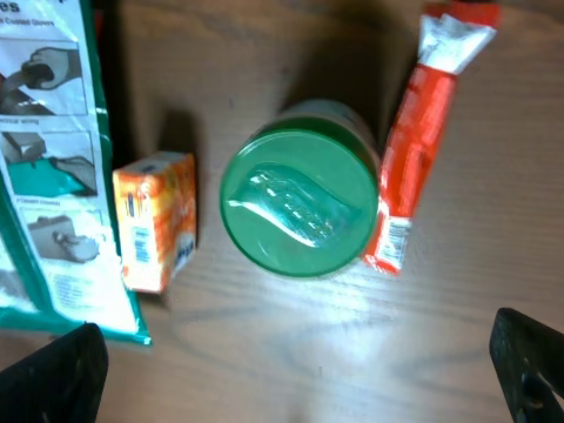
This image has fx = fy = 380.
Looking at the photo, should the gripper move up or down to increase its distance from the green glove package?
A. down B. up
A. down
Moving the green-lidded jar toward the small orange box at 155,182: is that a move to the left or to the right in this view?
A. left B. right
A. left
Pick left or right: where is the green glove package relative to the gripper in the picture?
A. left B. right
A. left
